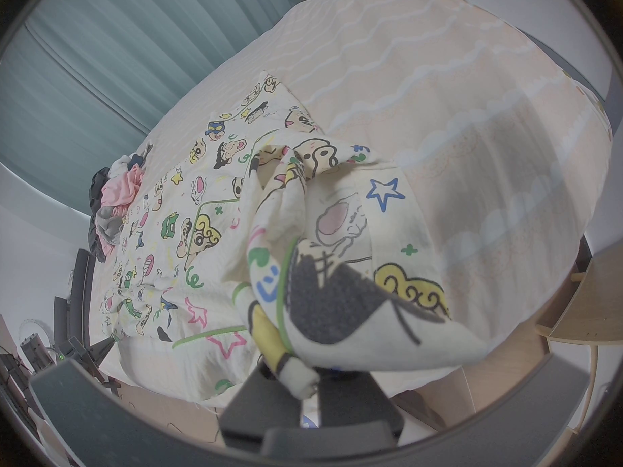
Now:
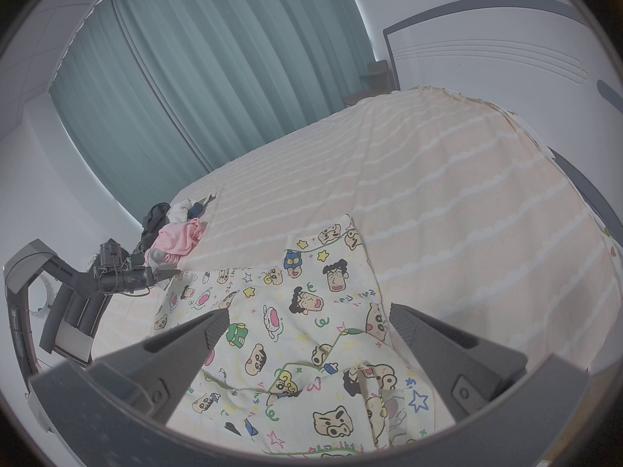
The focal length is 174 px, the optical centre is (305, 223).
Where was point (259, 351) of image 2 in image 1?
[186, 224]
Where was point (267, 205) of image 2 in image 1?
[197, 116]
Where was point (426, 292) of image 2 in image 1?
[357, 88]
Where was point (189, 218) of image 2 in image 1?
[129, 169]
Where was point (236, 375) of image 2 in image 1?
[168, 265]
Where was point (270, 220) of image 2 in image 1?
[199, 122]
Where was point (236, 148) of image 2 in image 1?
[169, 102]
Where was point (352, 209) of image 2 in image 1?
[274, 73]
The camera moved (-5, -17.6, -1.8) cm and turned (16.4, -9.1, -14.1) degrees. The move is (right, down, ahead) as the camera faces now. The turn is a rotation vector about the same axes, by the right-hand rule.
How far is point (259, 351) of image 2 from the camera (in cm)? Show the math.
Same point in image 1: (186, 224)
Lens distortion: too large to triangulate
Depth ≈ 23.4 cm
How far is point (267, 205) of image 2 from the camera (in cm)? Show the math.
Same point in image 1: (197, 116)
Lens distortion: too large to triangulate
Depth ≈ 53.5 cm
